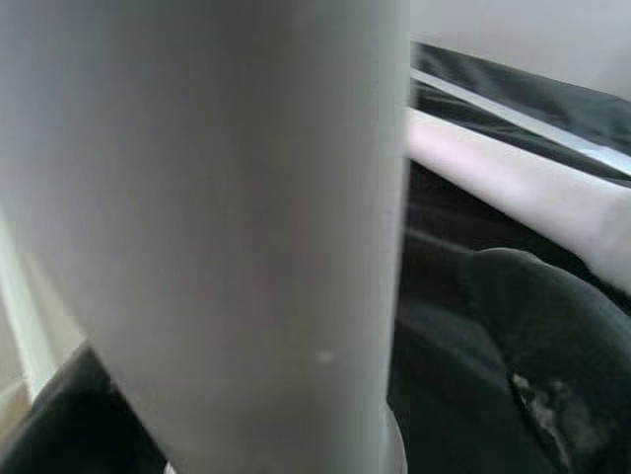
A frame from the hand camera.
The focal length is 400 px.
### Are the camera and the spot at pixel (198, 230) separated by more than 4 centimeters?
yep

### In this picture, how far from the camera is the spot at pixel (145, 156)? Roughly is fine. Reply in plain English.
I'd say 6 centimeters.

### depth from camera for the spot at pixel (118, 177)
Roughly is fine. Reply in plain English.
Around 6 centimeters.

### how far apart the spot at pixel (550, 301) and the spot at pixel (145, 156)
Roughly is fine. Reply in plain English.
Roughly 7 centimeters in a straight line.

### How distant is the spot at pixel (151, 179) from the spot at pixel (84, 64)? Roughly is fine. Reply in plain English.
Looks like 2 centimeters.

